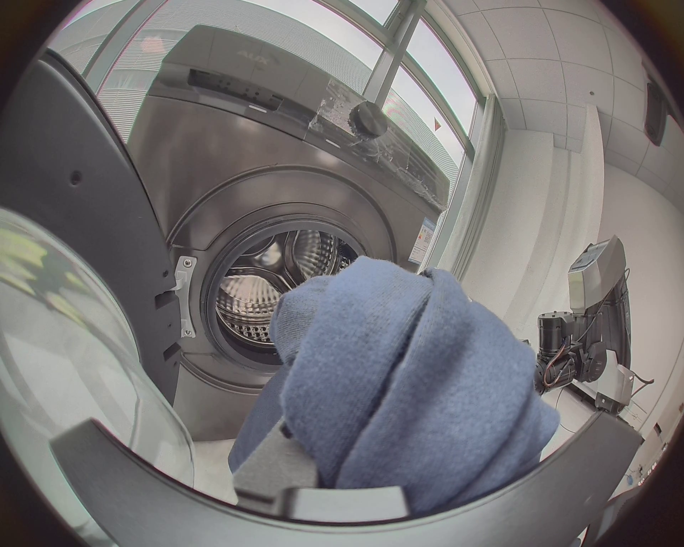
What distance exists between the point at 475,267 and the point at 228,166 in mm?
2626

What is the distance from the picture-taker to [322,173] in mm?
243

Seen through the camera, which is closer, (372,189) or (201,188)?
(201,188)

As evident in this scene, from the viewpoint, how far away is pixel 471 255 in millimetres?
2032

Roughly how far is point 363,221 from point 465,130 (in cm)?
234.4

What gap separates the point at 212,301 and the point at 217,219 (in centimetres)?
11.5

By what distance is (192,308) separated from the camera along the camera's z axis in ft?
0.716

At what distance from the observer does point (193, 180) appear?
0.534ft

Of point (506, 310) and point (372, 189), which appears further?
point (506, 310)

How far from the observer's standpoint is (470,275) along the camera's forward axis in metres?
2.095

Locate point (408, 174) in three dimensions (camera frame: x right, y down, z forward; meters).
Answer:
(0.123, -0.183, 0.307)

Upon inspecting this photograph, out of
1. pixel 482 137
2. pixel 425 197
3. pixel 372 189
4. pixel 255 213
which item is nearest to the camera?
pixel 255 213

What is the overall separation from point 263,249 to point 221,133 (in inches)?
15.02

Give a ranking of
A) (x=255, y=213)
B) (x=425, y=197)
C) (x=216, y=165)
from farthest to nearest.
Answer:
(x=425, y=197) > (x=255, y=213) > (x=216, y=165)

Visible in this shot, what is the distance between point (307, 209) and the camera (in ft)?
0.851

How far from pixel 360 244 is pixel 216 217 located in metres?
0.233

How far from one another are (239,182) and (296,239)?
362mm

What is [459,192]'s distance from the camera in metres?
1.755

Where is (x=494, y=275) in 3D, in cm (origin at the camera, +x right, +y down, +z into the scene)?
(186.3, 3.5, 186.7)

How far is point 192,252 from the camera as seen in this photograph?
19.7cm

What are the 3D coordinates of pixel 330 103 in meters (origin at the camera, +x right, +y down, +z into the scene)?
(-0.015, -0.228, 0.194)

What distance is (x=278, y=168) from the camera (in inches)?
8.31

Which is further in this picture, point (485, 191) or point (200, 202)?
point (485, 191)
